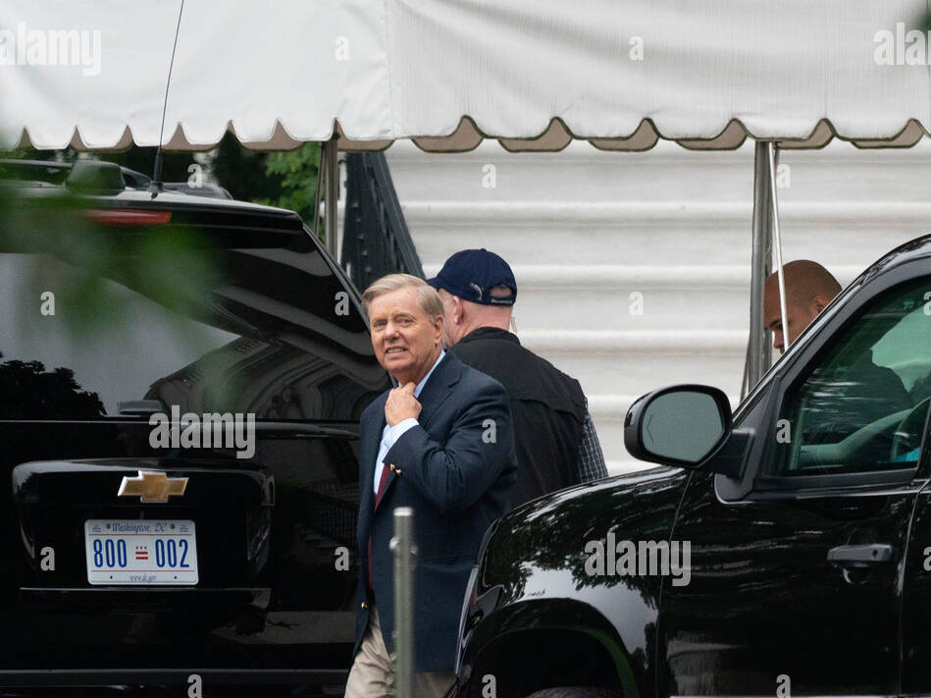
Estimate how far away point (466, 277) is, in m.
21.406
